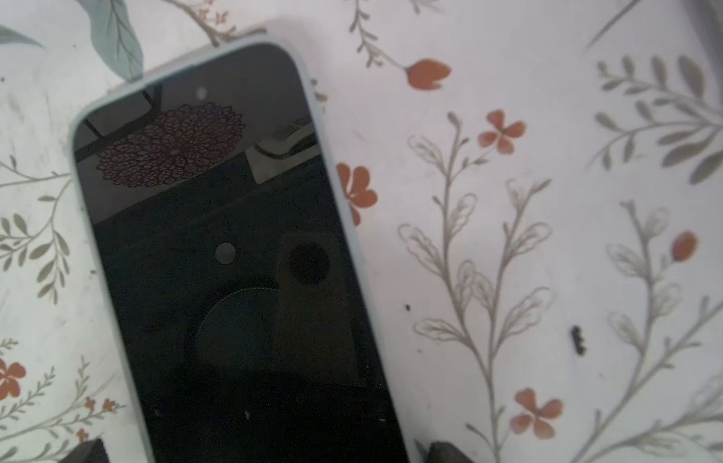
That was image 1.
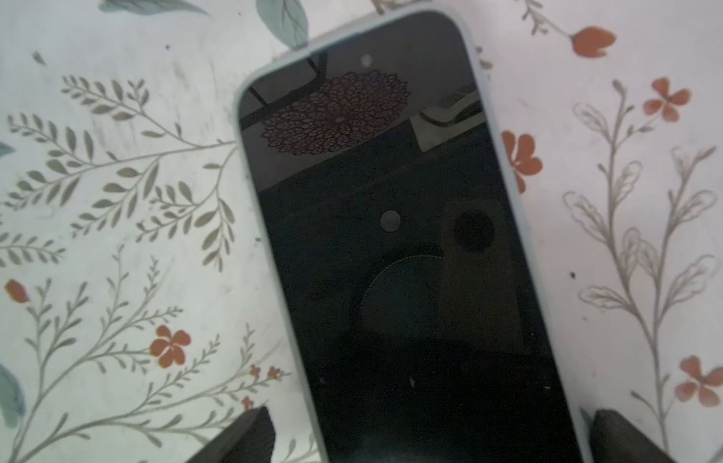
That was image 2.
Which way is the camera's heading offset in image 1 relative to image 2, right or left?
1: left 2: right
2
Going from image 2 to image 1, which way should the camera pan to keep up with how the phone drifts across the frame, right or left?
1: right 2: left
2
